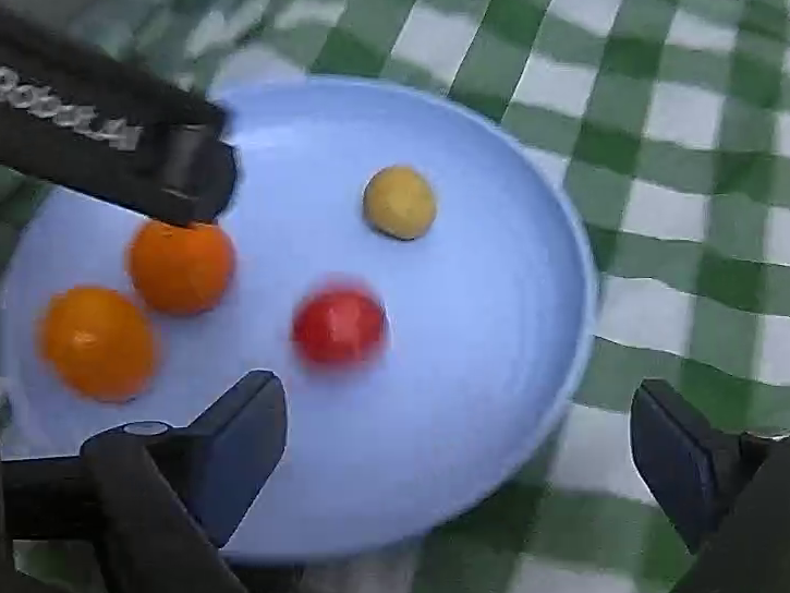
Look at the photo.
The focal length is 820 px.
Q1. Suppose the camera were aimed squarely at the red tomato located at (x=342, y=327). Which way, right or left, should it pan to center the orange located at (x=99, y=342)?
A1. left

Q2. Which side of the red tomato located at (x=342, y=327), right or left, should a spoon go if it must sit between the red tomato located at (x=342, y=327) and the orange located at (x=99, y=342) in the picture?
A2. left

